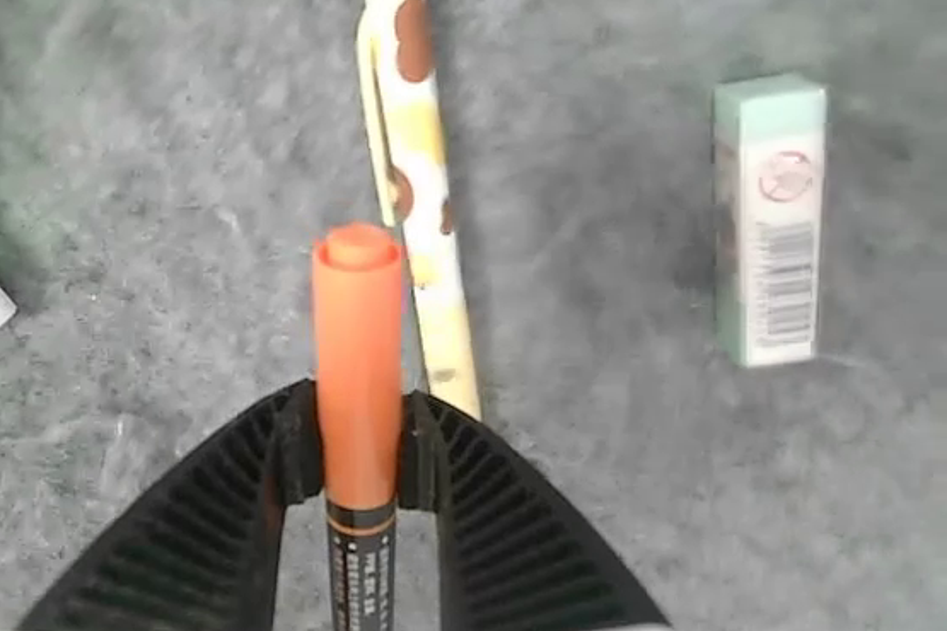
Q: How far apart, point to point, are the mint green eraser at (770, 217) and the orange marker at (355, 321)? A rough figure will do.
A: ~9cm.
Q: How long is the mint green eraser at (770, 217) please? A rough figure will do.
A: ~6cm.
